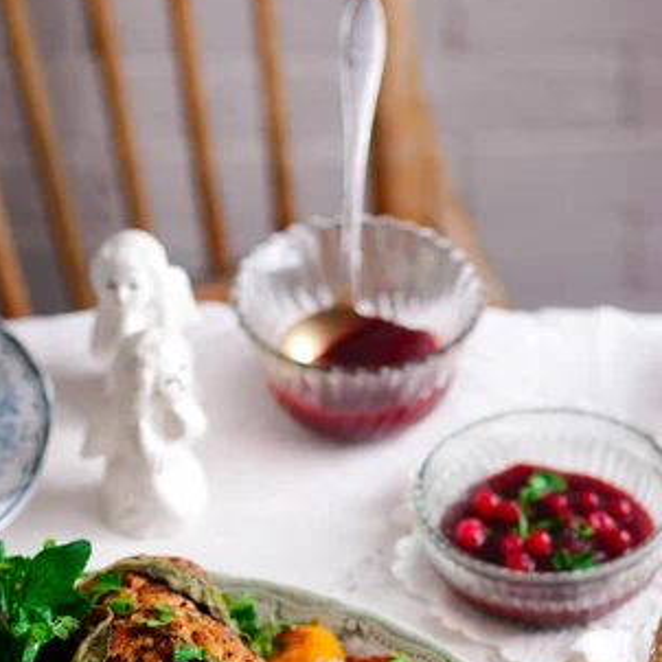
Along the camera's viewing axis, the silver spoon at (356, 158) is 1.4 metres out.
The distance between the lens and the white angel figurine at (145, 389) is 1.3 metres.
